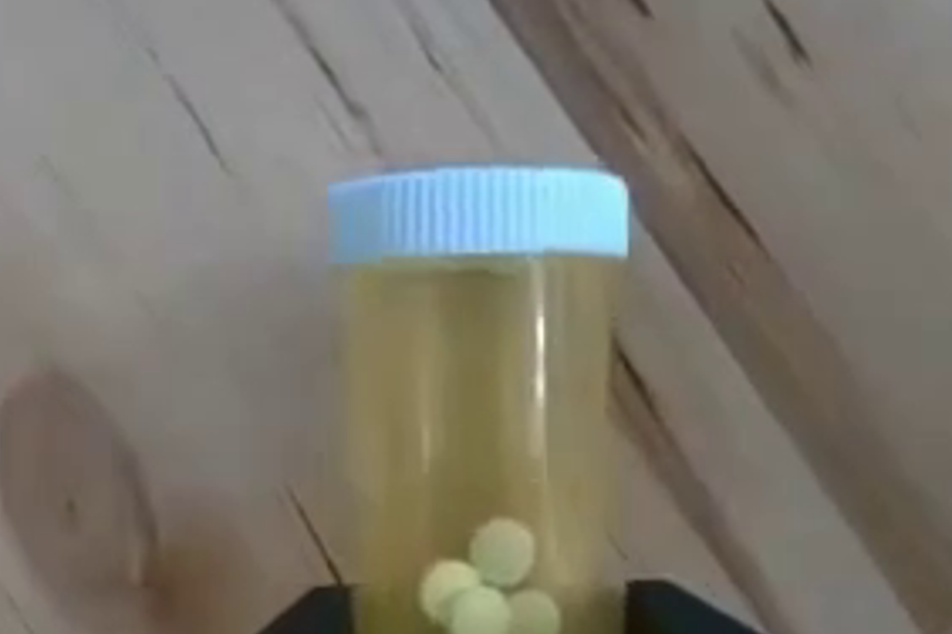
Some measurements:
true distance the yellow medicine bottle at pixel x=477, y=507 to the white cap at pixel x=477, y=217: 24mm
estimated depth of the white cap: 86mm
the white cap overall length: 25mm
